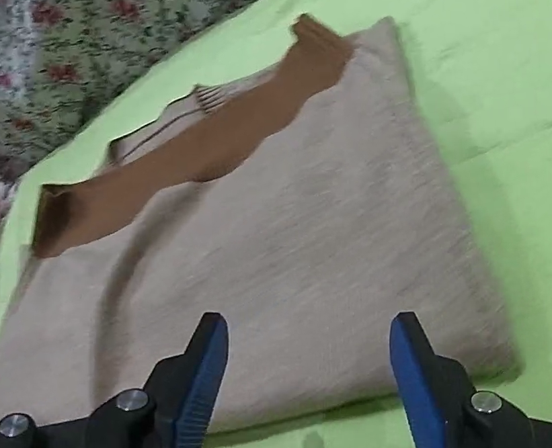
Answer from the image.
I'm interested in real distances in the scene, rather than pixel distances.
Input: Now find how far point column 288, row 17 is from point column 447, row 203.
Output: Roughly 32.6 cm.
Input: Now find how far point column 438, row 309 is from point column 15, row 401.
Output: Roughly 35.2 cm.
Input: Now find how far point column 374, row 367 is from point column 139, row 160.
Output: Roughly 32.5 cm.
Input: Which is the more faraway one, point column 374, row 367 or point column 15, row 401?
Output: Point column 15, row 401.
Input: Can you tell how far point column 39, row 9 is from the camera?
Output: Roughly 44.1 cm.
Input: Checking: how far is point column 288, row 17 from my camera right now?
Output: Roughly 40.3 cm.
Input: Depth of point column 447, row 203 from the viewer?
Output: Roughly 16.1 cm.
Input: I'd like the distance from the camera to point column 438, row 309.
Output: Roughly 14.0 cm.
